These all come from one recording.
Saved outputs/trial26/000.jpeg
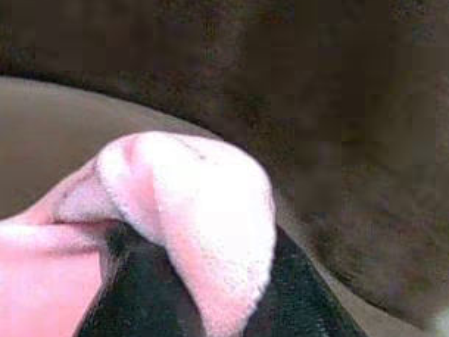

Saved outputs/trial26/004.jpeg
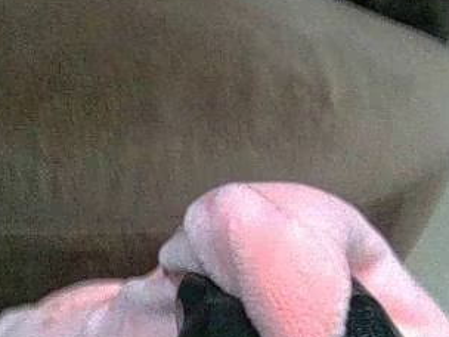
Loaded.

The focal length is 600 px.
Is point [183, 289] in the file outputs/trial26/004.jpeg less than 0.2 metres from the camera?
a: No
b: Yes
b
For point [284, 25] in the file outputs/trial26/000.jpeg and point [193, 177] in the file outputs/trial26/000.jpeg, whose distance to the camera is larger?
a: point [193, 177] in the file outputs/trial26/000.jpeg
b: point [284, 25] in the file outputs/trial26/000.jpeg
b
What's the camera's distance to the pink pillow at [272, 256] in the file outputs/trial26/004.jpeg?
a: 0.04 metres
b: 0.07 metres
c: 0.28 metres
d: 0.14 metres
b
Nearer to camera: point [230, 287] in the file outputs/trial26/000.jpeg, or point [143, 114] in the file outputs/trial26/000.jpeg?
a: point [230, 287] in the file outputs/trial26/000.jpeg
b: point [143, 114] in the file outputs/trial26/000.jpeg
a
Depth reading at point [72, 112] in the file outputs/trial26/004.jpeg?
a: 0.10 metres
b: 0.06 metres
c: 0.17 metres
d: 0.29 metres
d
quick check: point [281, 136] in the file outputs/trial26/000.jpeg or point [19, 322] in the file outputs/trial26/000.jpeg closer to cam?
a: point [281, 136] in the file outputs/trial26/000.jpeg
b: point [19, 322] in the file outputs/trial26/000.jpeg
b
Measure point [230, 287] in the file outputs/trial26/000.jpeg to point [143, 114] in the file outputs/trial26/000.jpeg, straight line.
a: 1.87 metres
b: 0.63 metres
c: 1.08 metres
b
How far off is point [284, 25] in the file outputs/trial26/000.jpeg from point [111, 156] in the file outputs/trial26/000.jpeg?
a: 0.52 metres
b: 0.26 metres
a
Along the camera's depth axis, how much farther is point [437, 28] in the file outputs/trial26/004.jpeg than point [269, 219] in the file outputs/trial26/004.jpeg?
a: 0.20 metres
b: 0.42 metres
b
